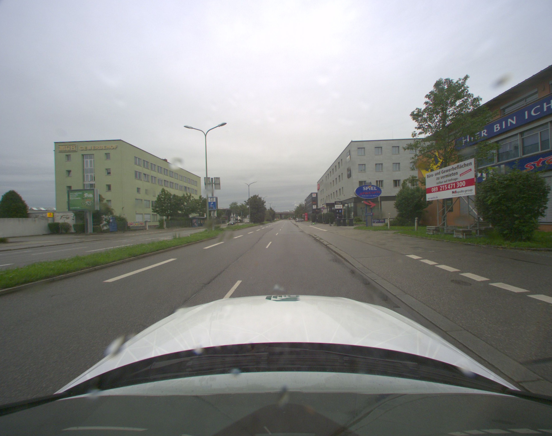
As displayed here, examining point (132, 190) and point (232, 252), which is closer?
point (232, 252)

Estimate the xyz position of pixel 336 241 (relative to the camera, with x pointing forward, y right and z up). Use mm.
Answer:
(11841, 3226, -1411)

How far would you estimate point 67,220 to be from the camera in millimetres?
30139

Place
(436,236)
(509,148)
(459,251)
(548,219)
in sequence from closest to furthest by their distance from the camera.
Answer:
1. (459,251)
2. (436,236)
3. (548,219)
4. (509,148)

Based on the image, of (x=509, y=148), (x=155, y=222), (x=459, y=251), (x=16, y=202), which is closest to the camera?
(x=459, y=251)

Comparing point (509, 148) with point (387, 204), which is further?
point (387, 204)

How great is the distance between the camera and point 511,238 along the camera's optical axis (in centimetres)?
753

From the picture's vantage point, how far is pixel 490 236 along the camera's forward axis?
355 inches

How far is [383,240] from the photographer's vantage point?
1098 centimetres

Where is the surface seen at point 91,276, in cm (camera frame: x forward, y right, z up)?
(583, -532, -167)

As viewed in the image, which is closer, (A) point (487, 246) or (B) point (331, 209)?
(A) point (487, 246)

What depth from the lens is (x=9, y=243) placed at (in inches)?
720

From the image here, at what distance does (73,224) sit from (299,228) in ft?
109

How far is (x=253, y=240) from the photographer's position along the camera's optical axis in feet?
49.6

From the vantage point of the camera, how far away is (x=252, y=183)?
4931 centimetres

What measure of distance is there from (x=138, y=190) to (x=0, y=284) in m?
52.9

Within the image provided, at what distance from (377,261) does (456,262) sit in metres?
2.00

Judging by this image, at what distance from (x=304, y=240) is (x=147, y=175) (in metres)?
53.0

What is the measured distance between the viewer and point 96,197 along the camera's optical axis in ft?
90.1

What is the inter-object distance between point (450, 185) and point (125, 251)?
14642 mm

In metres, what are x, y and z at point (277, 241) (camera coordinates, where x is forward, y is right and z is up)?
(14.05, -0.15, -1.68)

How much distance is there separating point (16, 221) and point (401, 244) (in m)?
42.2

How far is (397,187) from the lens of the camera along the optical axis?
126ft
